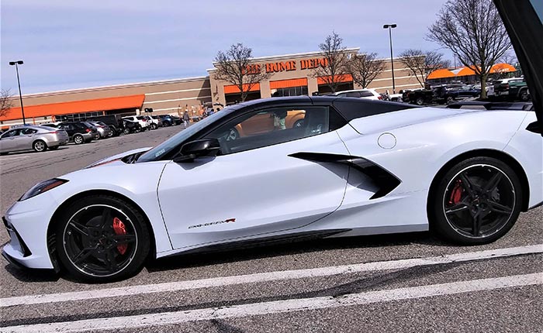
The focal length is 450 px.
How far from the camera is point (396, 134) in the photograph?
3857 mm

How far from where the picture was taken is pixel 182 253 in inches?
144

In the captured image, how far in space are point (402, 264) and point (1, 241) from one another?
14.3 ft

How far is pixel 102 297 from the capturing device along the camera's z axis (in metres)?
3.42

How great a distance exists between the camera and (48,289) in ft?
12.0

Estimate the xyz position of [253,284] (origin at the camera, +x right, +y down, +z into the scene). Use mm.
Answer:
(-140, 908, 3449)

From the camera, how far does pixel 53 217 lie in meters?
3.57

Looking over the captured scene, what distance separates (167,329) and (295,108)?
2119 millimetres

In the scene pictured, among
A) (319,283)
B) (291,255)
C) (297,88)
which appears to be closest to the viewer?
(319,283)

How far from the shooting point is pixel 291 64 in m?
69.6

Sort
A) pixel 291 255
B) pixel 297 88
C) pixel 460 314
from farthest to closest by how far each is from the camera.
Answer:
pixel 297 88
pixel 291 255
pixel 460 314

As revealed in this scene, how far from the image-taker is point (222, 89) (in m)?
71.3

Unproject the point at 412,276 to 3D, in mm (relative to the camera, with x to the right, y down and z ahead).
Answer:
(1063, 835, 3391)

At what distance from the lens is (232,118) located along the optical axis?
394 cm

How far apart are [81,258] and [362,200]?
7.68 feet

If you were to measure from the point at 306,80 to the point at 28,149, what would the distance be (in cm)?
4981

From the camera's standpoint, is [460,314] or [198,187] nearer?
[460,314]

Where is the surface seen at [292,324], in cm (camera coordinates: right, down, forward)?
(13, 99, 281)

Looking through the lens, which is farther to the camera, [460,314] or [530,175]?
[530,175]

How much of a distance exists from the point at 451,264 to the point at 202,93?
75.5m

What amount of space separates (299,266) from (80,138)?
30097mm

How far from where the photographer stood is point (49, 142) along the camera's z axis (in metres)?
24.3
